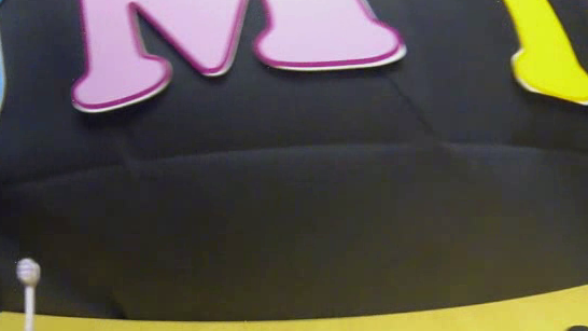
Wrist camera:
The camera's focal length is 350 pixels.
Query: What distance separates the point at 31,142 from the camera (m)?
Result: 0.360 metres.
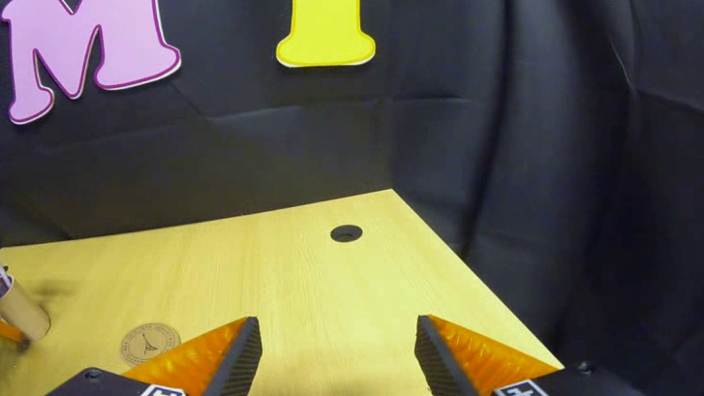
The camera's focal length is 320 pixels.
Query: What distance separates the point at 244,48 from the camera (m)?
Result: 0.421 metres.
